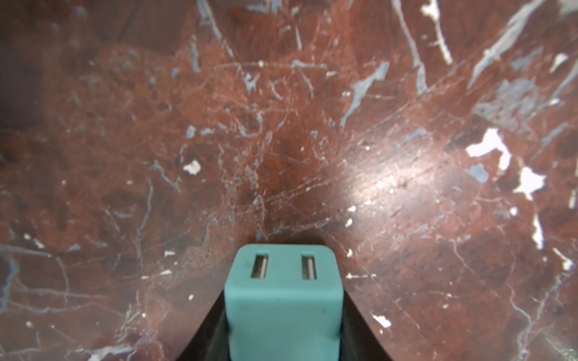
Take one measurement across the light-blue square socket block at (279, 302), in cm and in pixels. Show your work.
Physical size: about 3.8 cm
Edges: (225, 302), (343, 302)
Size in pixels = 343 - 225 = 118 px
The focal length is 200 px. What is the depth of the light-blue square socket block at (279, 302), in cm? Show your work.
Distance = focal length * physical size / size in pixels = 200 * 3.8 / 118 = 6.4 cm
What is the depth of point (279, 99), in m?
0.069
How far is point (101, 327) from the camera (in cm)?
11.2
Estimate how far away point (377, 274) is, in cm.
9.3
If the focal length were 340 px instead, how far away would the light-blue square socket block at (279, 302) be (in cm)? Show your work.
Distance = focal length * physical size / size in pixels = 340 * 3.8 / 118 = 10.9 cm
